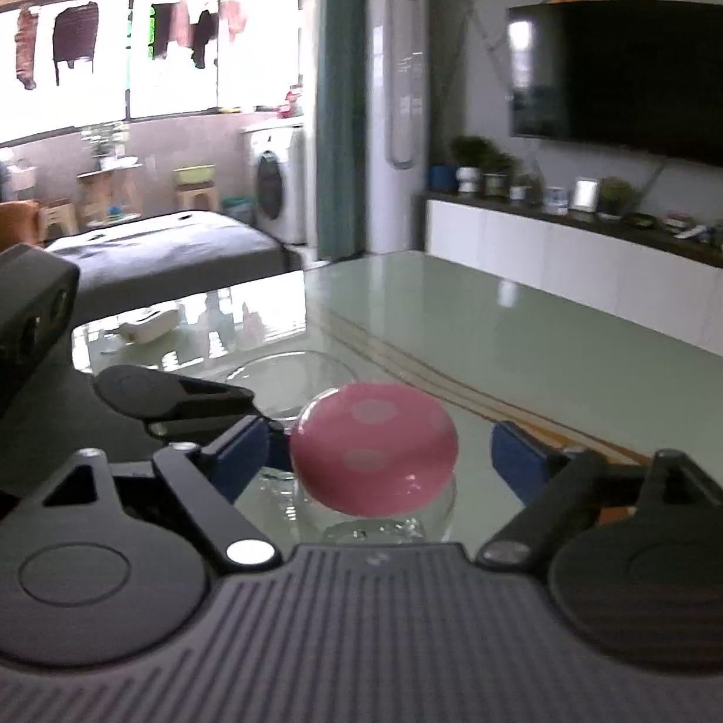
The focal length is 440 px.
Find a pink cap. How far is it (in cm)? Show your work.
Position in the image: (370, 448)
Edges: (291, 456), (457, 441)
Size in pixels = √((457 - 291)² + (456 - 441)²) = 167 px
Actual size ≈ 6.3 cm
Distance from the camera = focal length × actual size / size in pixels = 440 × 6.3 / 167 = 16.6 cm
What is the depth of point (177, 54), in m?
2.559
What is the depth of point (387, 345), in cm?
54.7
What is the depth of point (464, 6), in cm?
203.2
